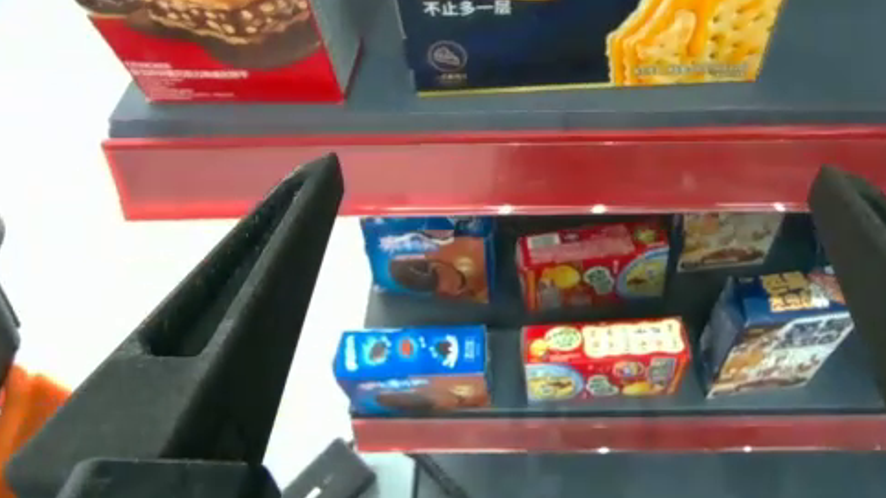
longest side of the dark blue cracker box at [410, 372]: 12.9cm
the dark blue cracker box at [410, 372] depth from viewpoint: 51.3cm
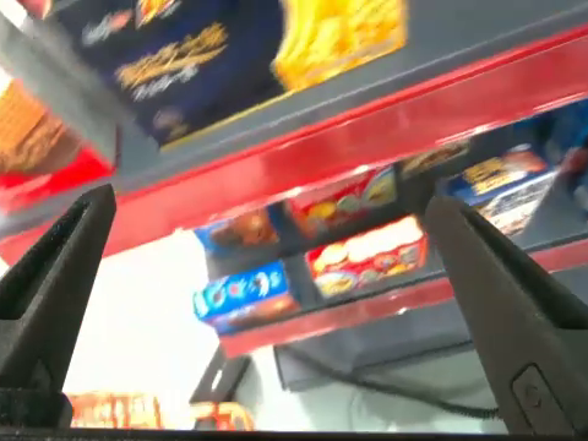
the dark blue cracker box at [245, 299] depth from viewpoint: 52.1cm
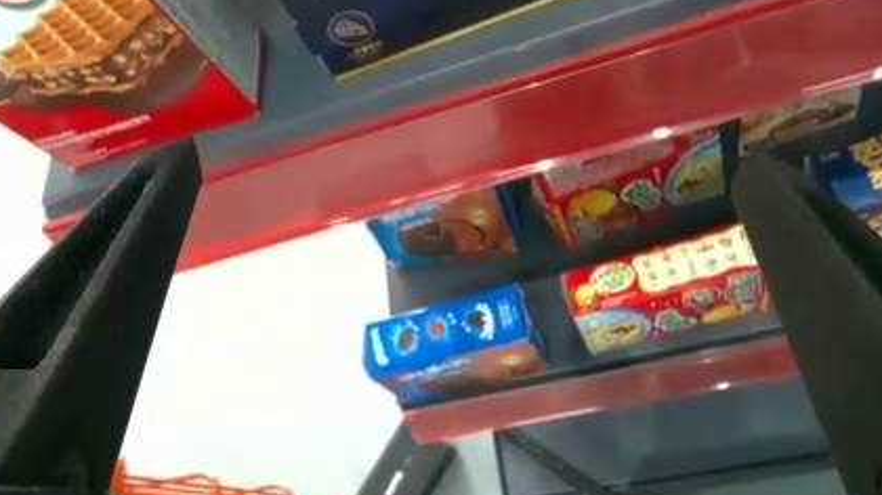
the dark blue cracker box at [456, 347] depth from viewpoint: 52.1cm
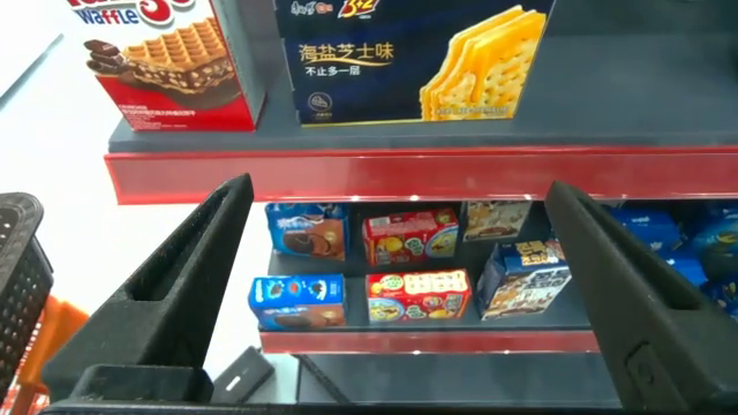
the dark blue cracker box at [295, 301] depth from viewpoint: 51.6cm
